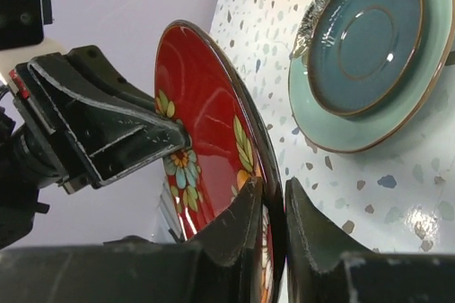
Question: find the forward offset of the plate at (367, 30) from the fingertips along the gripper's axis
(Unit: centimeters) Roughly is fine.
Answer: Approximately 21 centimeters

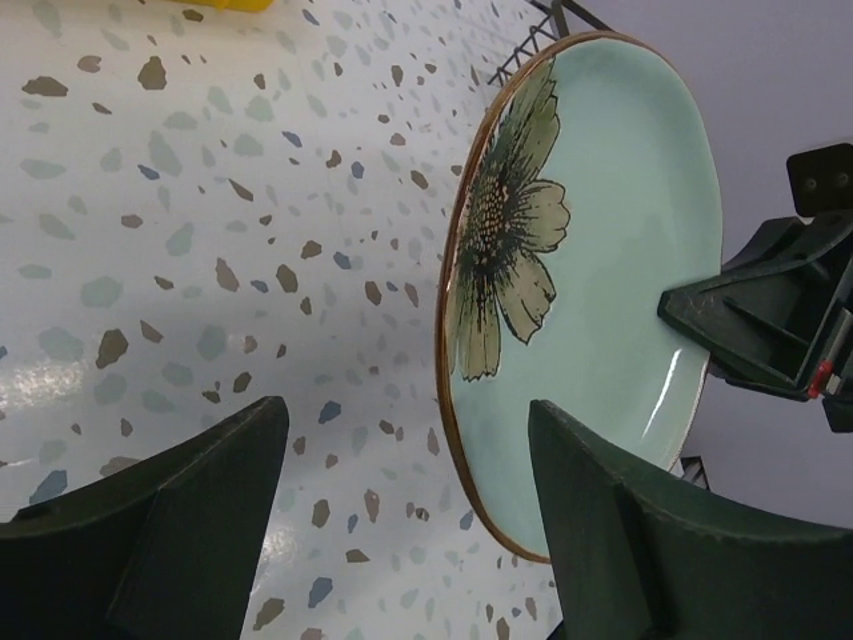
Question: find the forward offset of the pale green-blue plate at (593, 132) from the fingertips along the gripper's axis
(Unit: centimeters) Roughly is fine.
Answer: Approximately 10 centimeters

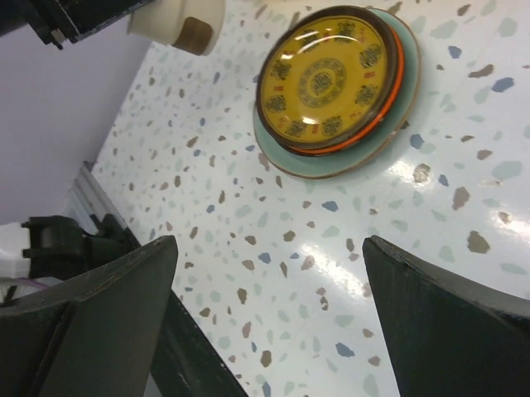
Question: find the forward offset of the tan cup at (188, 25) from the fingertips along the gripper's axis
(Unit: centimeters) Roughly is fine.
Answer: Approximately 25 centimeters

